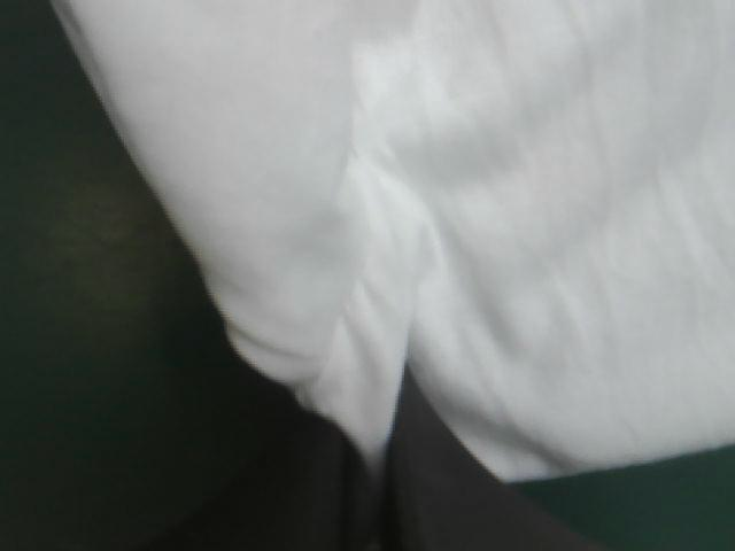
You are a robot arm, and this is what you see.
- farthest of the point at x=432, y=478 and the point at x=492, y=203: the point at x=492, y=203
- d(the point at x=432, y=478, the point at x=492, y=203): 61 mm
- camera-to-point at x=479, y=234 distance: 116 mm
- Euclidean distance the point at x=44, y=455 to the point at x=103, y=377: 22 mm
- camera-to-point at x=168, y=284 distance: 109 mm
- the point at x=168, y=284 distance from the point at x=479, y=234: 62 mm
